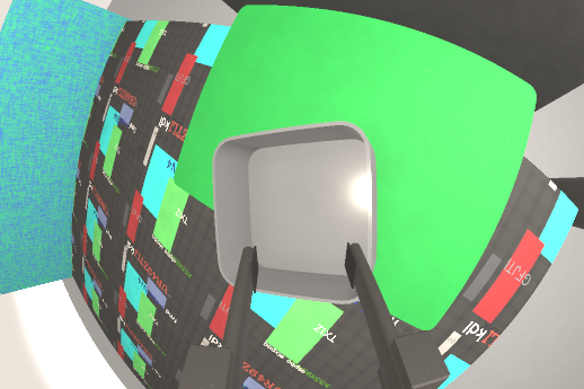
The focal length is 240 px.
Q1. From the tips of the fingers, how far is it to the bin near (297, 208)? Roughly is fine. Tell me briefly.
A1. Estimated at 16 centimeters.

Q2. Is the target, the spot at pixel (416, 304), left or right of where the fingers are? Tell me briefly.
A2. Looks like right.

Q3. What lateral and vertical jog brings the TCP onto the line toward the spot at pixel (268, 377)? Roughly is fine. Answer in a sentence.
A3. Jog 5 centimeters to the left and 36 centimeters down.

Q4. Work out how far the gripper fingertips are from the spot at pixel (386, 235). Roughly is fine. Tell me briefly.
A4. 16 centimeters from the fingertips.

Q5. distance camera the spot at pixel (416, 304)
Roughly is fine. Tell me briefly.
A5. Close to 28 centimeters.

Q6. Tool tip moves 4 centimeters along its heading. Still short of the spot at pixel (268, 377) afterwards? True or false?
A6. true

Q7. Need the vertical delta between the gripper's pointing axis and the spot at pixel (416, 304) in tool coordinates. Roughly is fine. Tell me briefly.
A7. Roughly 13 centimeters down.

